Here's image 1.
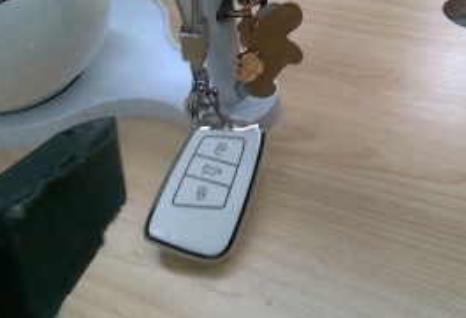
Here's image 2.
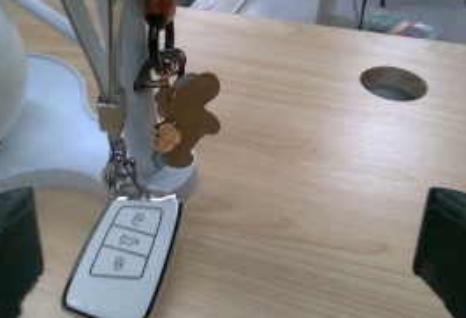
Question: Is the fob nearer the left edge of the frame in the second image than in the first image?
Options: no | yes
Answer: yes

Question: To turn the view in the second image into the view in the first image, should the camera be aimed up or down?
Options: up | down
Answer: down

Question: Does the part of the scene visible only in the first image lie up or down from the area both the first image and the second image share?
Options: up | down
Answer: down

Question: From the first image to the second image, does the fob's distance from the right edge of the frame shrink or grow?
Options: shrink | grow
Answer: grow

